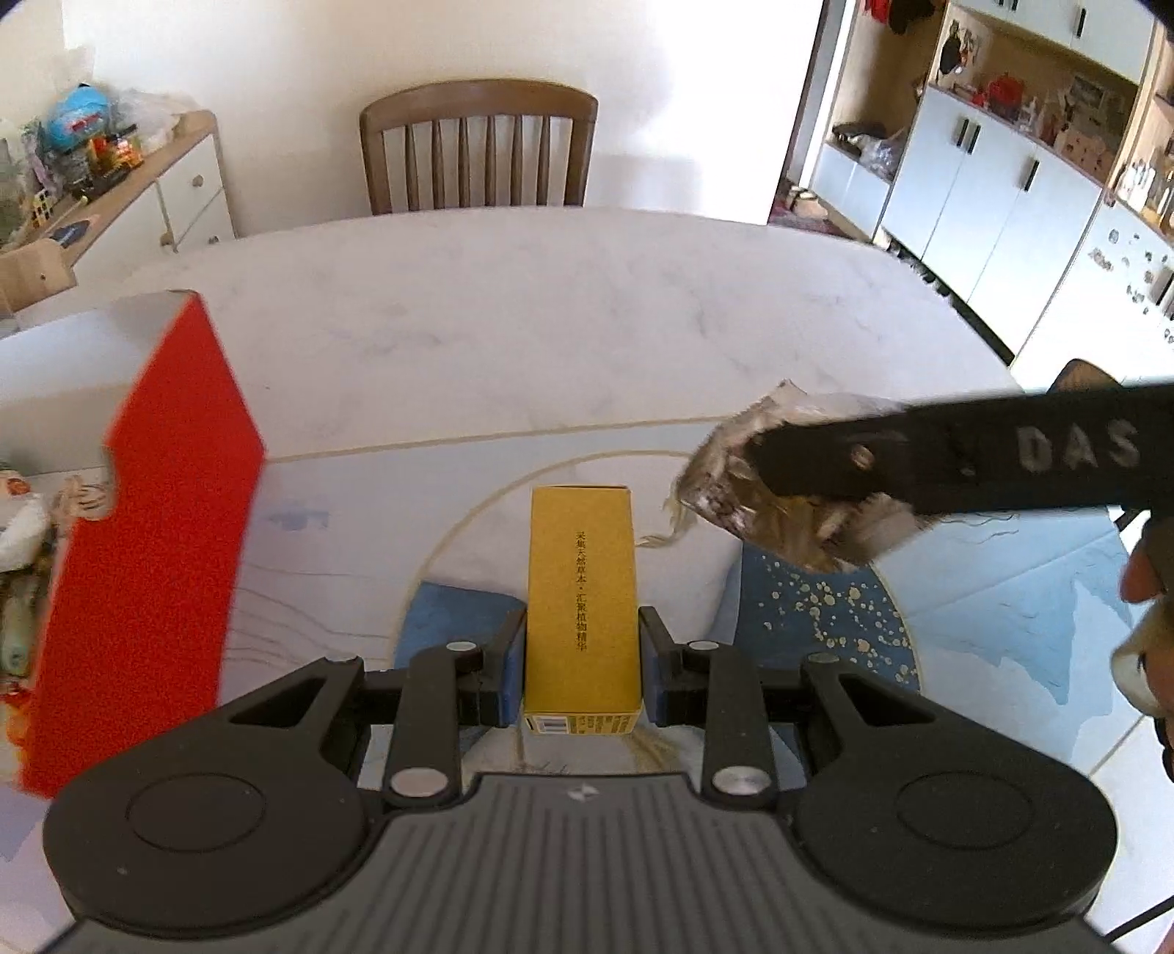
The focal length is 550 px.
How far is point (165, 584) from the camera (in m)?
0.162
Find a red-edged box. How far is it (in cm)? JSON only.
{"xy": [156, 432], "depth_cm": 16.2}
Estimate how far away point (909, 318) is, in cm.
44.1
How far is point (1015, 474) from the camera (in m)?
0.060
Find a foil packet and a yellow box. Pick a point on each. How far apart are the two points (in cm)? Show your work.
Foil packet: at (817, 534), depth ≈ 13.1 cm
Yellow box: at (580, 617), depth ≈ 13.9 cm
Difference in the image plane ≈ 6.4 cm
Depth difference = 13.9 − 13.1 = 0.8 cm
Straight-line distance = √(difference in the image plane² + depth difference²) = √(6.4² + 0.8²) = 6.4 cm
